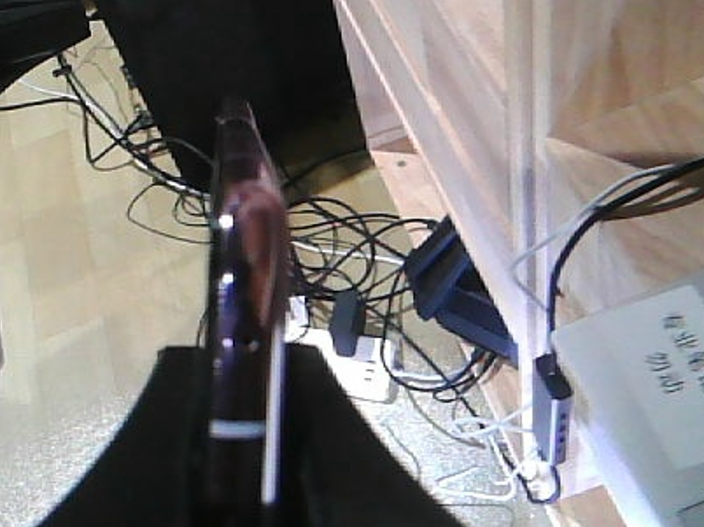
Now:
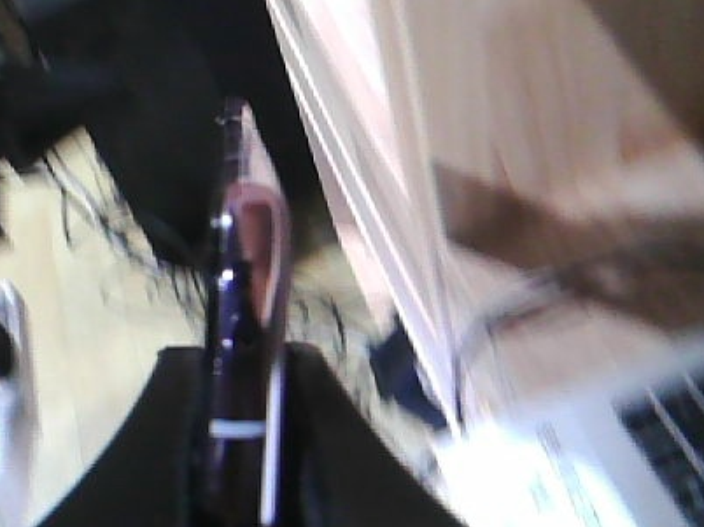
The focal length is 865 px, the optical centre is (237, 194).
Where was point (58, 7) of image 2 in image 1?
out of view
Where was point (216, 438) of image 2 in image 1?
moved
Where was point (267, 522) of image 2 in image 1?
moved
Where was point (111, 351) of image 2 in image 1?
[138, 269]
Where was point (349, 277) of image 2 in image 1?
[382, 196]
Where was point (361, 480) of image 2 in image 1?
on the gripper
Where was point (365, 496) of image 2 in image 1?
on the gripper
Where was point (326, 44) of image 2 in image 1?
out of view
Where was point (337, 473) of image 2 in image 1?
on the gripper
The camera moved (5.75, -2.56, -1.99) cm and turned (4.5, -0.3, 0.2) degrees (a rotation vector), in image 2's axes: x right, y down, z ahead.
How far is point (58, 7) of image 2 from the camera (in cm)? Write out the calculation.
In image 1: out of view, so can't triangulate
Estimated depth ≈ 121.9 cm
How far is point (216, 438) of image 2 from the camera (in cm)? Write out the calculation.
In image 1: it moved, so can't triangulate
Estimated depth ≈ 9.3 cm
